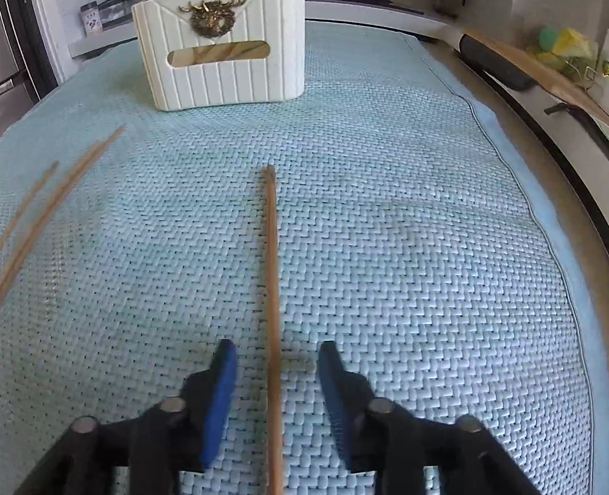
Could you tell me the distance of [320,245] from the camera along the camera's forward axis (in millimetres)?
170

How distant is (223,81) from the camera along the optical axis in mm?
251

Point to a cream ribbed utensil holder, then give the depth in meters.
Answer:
(227, 51), 0.227 meters

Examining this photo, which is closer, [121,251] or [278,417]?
[278,417]

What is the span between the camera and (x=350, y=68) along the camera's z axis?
35.9cm

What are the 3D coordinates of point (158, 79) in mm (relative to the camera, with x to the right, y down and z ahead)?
(-139, -170, 239)

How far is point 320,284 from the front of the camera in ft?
0.506

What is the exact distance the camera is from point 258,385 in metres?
0.121

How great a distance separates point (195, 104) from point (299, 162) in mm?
143

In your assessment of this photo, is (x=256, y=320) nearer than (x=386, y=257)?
Yes

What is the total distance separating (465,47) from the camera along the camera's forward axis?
17.68 inches

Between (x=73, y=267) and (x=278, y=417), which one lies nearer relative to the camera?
(x=278, y=417)

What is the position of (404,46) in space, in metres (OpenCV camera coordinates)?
(0.208, -0.401, 0.481)

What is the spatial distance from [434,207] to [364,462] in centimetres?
17.4

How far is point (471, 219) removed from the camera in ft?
0.629

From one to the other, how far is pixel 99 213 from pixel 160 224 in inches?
2.17

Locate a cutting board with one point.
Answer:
[526, 66]

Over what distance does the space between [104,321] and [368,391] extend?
13.7cm

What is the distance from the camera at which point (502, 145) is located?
0.266m
